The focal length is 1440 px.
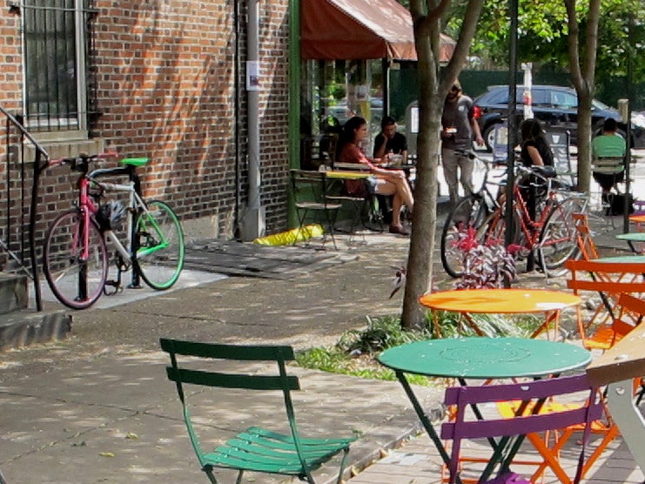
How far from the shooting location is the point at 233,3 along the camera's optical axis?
16.2 m

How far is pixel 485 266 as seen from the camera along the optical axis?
1213cm

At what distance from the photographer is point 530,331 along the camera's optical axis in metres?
10.7

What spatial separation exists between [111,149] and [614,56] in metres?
11.0

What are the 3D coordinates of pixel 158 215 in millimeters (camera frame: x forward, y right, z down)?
(13337, -1496, -239)

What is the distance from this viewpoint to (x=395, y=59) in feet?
57.8

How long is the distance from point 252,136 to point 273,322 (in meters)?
5.07

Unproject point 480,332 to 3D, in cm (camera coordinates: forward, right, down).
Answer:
(976, 108, 62)

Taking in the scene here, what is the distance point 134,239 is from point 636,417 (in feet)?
30.5

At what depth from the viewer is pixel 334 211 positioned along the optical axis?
58.0ft

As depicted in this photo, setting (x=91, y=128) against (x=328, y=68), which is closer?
(x=91, y=128)

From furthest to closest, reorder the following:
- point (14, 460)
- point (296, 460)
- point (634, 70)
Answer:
point (634, 70), point (14, 460), point (296, 460)

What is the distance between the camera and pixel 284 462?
211 inches

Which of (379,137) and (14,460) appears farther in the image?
(379,137)

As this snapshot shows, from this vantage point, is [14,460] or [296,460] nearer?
[296,460]

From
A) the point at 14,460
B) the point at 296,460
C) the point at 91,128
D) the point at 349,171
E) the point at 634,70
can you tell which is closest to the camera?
the point at 296,460

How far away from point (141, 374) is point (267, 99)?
27.1 ft

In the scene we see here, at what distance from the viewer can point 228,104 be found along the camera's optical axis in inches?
634

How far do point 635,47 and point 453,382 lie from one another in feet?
45.2

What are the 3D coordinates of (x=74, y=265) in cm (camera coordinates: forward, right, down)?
(1274, -217, 21)

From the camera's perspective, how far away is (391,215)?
18.5 m

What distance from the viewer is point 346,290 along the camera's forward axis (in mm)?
13279

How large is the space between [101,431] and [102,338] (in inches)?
112
